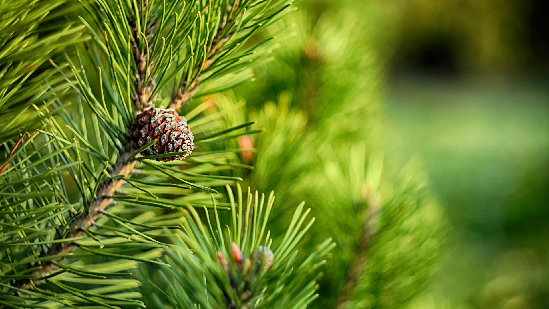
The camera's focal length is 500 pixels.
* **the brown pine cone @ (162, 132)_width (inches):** 1.1
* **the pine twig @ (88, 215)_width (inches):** 0.3
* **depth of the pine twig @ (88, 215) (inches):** 12.0
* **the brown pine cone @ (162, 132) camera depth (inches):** 11.2
